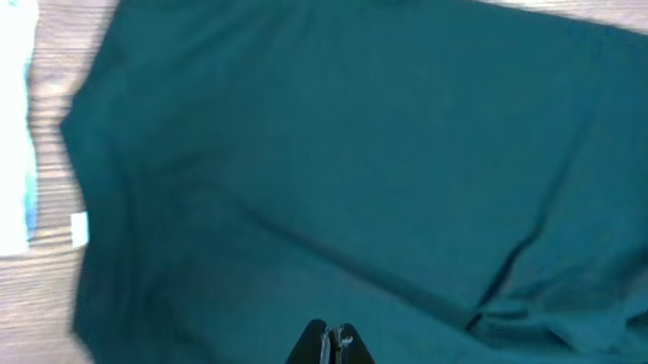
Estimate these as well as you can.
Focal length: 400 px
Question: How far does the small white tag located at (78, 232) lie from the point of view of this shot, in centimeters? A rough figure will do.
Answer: 33 cm

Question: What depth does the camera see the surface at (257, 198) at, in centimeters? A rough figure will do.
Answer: 35 cm

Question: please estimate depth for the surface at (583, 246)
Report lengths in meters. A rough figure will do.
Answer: 0.39 m

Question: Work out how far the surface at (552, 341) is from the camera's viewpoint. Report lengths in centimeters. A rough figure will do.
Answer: 37 cm

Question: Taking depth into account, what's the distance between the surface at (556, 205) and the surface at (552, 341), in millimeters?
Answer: 131 mm

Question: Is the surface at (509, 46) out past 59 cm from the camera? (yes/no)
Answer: no

